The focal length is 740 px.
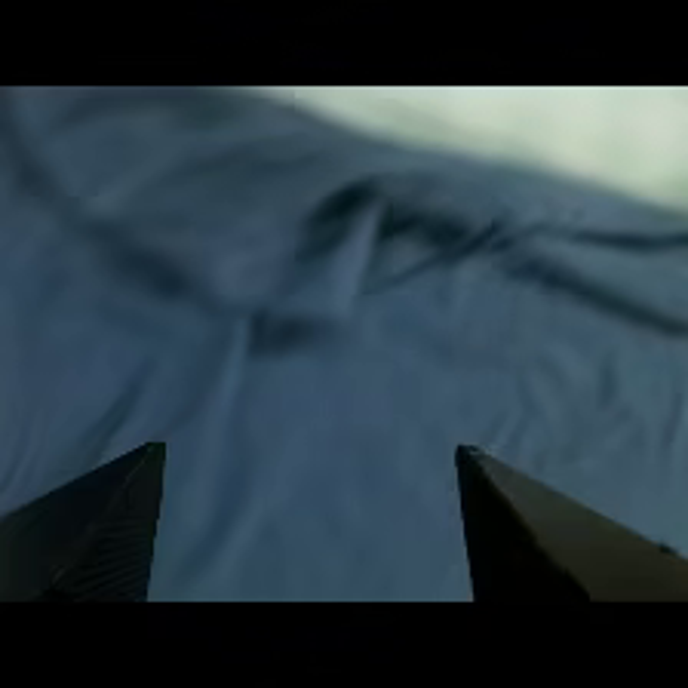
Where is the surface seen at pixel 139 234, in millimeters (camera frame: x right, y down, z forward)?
(-77, -52, 316)

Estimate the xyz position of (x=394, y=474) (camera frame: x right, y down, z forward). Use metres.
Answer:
(0.040, 0.064, 0.399)

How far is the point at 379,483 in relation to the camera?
0.394 m

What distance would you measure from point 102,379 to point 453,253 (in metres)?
0.203

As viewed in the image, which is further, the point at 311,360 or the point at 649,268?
the point at 649,268

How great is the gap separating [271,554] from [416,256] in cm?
17.2

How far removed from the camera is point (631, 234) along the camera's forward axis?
19.22 inches

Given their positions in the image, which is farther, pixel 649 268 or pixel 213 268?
pixel 649 268

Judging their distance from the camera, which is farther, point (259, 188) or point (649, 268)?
point (649, 268)

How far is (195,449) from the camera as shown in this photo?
0.336m

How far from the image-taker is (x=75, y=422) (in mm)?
307

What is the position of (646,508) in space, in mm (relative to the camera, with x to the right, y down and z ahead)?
(230, 108, 521)

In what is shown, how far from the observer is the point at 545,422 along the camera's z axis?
459 millimetres

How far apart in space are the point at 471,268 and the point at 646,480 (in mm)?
223

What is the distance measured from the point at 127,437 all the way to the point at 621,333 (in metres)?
0.336

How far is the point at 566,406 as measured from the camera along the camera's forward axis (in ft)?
1.536

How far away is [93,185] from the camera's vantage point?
0.997 feet

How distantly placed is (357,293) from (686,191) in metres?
0.289

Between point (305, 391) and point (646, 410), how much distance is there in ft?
0.905

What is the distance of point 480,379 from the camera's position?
0.427 metres

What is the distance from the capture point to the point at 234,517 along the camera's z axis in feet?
1.150
